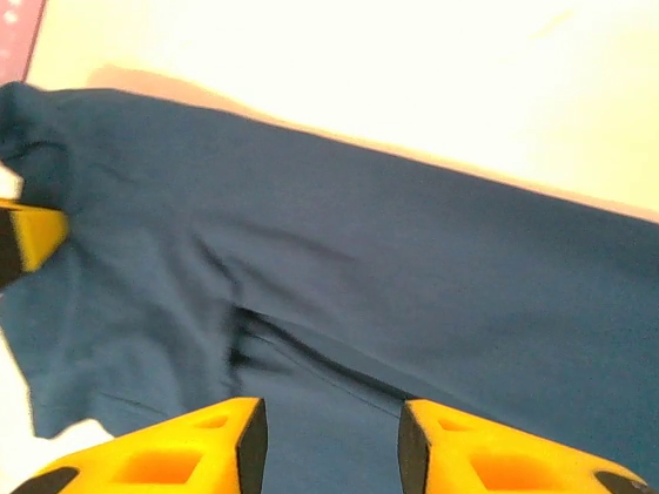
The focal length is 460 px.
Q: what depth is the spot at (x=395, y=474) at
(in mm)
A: 204 mm or so.
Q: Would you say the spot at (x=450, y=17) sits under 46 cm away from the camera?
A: yes
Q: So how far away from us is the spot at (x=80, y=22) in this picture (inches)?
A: The camera is 14 in from the spot at (x=80, y=22).
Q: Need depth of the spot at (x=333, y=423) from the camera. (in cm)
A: Roughly 22 cm from the viewpoint.
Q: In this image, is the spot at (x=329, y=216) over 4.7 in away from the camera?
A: yes
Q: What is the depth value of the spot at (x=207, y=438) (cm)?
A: It's 7 cm away.
